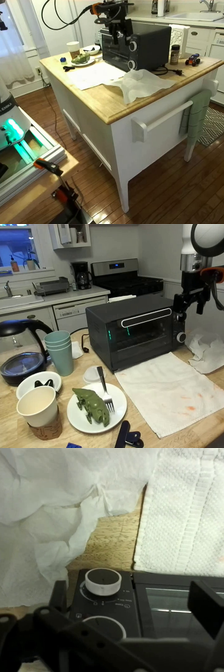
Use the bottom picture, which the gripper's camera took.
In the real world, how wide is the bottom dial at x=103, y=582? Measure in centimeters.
Close to 4.1 cm.
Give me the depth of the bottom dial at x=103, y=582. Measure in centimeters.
Around 25.8 cm.
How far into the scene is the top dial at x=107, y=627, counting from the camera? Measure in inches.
7.7 in, roughly.
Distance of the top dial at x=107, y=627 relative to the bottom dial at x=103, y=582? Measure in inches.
Straight line: 2.8 in.
